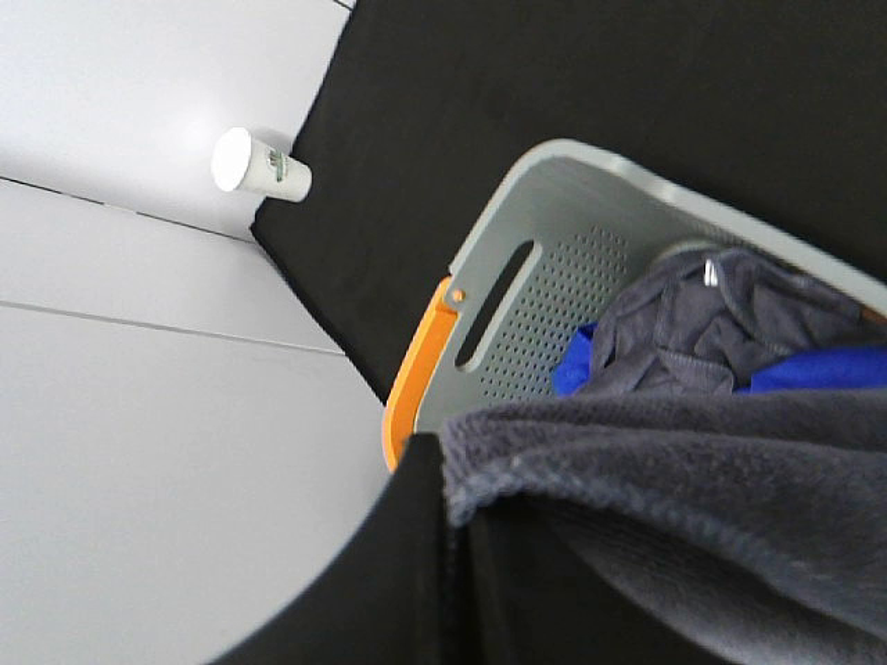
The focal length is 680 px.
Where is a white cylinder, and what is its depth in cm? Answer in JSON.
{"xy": [257, 162], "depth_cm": 96.9}
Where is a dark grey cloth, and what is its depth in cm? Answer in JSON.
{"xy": [707, 326], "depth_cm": 46.8}
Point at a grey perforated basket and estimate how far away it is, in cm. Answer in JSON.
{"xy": [555, 277], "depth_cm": 51.4}
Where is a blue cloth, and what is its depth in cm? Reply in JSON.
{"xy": [818, 366], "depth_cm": 41.9}
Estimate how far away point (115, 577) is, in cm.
41.5
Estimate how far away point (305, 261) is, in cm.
101.4
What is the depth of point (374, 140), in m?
0.937
